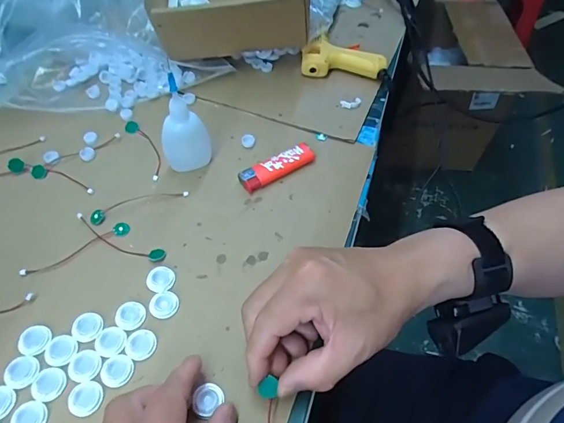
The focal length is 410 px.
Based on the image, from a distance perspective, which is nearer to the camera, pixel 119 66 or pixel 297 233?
pixel 297 233

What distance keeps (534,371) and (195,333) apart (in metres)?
1.092

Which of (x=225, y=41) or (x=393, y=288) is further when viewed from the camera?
(x=225, y=41)

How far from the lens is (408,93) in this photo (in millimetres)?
1069

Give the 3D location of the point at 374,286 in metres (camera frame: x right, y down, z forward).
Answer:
(0.061, 0.050, 0.271)

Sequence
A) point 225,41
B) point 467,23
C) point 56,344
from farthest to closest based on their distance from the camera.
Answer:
point 467,23
point 225,41
point 56,344

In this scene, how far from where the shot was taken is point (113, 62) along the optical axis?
49.8 centimetres

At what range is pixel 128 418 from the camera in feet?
0.787

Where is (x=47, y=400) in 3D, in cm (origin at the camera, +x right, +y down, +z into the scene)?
(-16.6, 13.3, 28.9)

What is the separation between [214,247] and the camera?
0.370m

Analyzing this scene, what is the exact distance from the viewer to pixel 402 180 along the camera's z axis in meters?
1.367

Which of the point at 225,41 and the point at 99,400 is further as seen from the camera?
the point at 225,41

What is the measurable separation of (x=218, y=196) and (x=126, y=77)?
0.696ft

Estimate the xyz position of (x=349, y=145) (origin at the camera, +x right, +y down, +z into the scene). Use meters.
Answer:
(0.073, -0.071, 0.446)

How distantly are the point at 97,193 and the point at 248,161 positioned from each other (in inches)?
5.98

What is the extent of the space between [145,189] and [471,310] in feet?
1.025

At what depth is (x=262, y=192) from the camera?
1.335 feet

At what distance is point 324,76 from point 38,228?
35.8cm

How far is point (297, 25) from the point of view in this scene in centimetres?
47.7

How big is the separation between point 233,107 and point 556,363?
3.586 feet

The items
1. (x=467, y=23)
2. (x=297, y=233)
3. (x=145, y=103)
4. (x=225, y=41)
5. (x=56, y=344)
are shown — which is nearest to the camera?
(x=56, y=344)

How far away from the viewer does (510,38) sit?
114.5cm

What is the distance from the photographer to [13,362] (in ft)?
0.990
